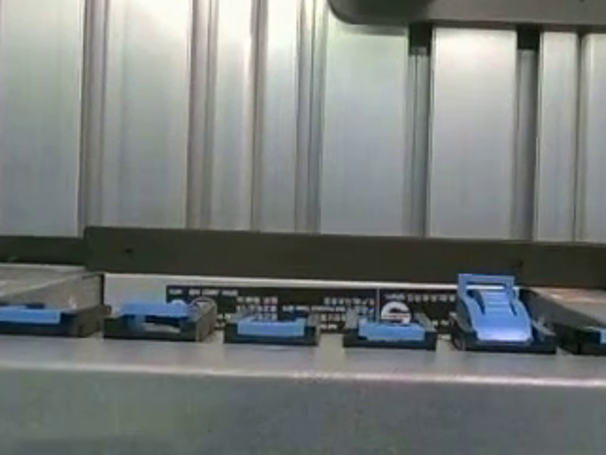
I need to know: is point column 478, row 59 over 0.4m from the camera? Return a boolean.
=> false
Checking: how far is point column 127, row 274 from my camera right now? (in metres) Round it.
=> 0.26m
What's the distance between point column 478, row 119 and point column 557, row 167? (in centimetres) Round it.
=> 3cm
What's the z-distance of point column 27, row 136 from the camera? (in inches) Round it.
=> 11in
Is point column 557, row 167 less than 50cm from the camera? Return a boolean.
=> true
